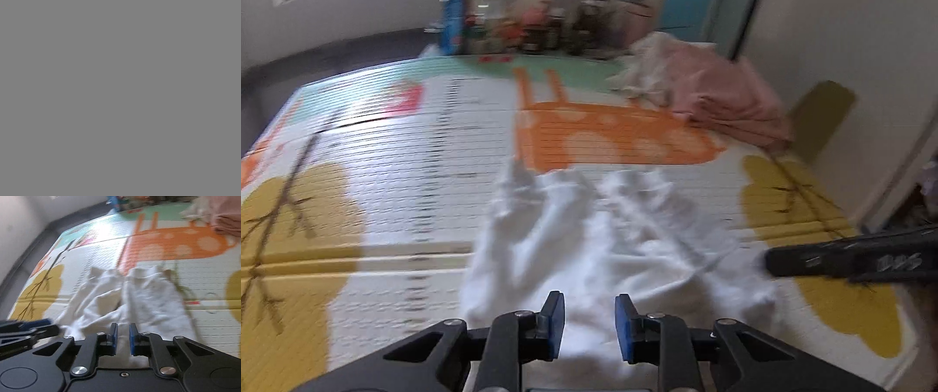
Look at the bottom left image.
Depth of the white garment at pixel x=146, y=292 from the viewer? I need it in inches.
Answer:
11.8 inches
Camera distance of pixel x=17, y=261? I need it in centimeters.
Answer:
139.1 centimeters
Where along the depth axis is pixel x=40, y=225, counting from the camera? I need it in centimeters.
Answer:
164.5 centimeters
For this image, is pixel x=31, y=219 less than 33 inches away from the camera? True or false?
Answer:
False
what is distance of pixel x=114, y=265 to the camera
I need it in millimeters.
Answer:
460 millimeters
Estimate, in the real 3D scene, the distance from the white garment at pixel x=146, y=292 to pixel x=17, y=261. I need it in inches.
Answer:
66.0 inches
